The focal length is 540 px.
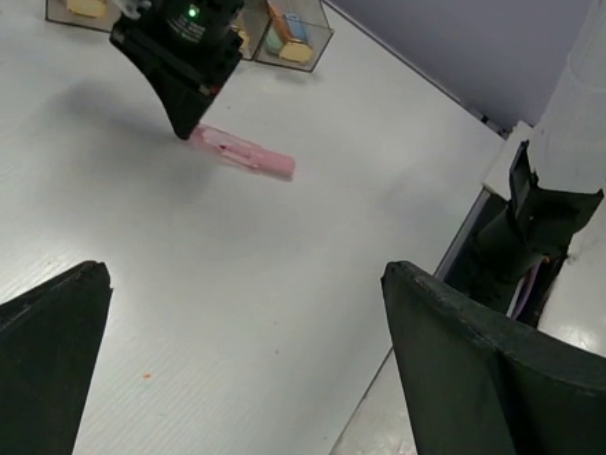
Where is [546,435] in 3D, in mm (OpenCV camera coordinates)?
(29, 25, 66)

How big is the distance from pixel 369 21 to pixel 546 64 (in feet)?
0.858

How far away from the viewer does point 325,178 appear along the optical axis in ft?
1.898

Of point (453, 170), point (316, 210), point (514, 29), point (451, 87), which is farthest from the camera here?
point (451, 87)

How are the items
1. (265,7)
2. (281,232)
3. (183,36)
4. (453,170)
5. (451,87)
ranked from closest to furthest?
(183,36) → (281,232) → (265,7) → (453,170) → (451,87)

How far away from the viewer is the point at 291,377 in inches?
17.09

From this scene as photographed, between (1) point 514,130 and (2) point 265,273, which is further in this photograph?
(1) point 514,130

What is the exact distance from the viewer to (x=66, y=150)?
46.2 centimetres

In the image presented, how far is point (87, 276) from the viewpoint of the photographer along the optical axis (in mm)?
130

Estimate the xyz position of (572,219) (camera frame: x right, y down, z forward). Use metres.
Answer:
(0.241, -0.007, 0.498)

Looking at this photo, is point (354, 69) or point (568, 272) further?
point (354, 69)

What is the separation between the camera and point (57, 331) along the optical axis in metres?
0.111

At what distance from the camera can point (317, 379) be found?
0.443 metres

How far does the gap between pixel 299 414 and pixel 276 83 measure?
382 mm

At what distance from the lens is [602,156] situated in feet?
1.493

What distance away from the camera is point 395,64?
77.1 centimetres

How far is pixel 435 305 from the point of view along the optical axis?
0.356 feet

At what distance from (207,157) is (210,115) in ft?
0.202

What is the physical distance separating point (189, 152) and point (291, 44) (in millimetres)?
196

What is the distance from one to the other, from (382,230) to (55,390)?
0.479 meters

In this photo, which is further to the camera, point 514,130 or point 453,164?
point 514,130

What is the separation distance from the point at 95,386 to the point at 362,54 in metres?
0.567

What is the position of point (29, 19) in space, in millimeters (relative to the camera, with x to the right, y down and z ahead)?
(-283, -215, 531)
